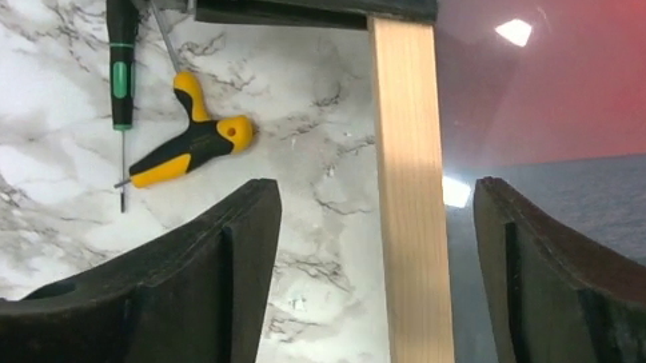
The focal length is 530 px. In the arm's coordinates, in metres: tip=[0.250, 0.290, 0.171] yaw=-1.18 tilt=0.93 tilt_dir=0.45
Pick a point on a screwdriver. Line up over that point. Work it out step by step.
Screwdriver: at (210, 139)
Where the gripper would land: (384, 187)
Error right in the picture ≈ -0.112 m
Error up in the picture ≈ 0.020 m
Picture right, in the arm's axes = (cos(yaw), sin(yaw)) = (cos(-1.18), sin(-1.18)) = (0.381, -0.925)
Picture up, in the arm's axes = (-sin(yaw), cos(yaw)) = (0.925, 0.381)
Move = error right * picture right + error up * picture up = -0.112 * (0.381, -0.925) + 0.020 * (0.925, 0.381) = (-0.024, 0.111) m
Goal = tip + move = (0.250, 0.290) + (-0.024, 0.111) = (0.226, 0.401) m
Length of the move = sqrt((-0.024)^2 + 0.111^2) = 0.114 m
Lined up already (within 0.02 m)? 0.114 >= 0.02, so no
